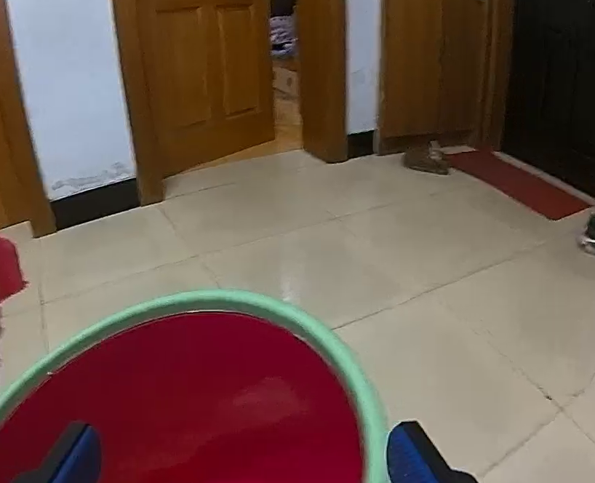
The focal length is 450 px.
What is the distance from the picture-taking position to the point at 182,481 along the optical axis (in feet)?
1.145

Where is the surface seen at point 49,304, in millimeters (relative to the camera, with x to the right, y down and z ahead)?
(-721, 167, 1150)

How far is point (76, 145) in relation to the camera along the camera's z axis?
144.4 centimetres

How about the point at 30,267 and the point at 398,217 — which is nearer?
the point at 30,267

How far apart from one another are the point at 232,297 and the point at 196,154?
184.5 cm

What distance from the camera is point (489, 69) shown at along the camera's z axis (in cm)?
216.4

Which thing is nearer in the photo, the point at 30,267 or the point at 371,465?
the point at 371,465

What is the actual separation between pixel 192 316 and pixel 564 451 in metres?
0.852

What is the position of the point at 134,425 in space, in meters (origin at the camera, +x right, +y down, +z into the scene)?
(-0.123, 0.138, 0.303)

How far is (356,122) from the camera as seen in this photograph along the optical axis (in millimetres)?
2057

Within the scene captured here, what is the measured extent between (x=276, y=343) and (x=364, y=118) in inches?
76.54

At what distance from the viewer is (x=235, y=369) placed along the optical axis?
29.1cm

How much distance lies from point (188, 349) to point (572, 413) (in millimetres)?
920

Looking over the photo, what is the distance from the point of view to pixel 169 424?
1.029ft

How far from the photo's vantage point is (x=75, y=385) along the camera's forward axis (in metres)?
0.267

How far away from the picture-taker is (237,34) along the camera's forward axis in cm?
196.3

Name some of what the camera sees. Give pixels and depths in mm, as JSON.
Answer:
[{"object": "tiled floor", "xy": [423, 270], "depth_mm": 1293}, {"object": "red bin", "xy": [212, 387], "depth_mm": 302}]

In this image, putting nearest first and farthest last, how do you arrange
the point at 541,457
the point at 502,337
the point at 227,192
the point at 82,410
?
the point at 82,410 < the point at 541,457 < the point at 502,337 < the point at 227,192
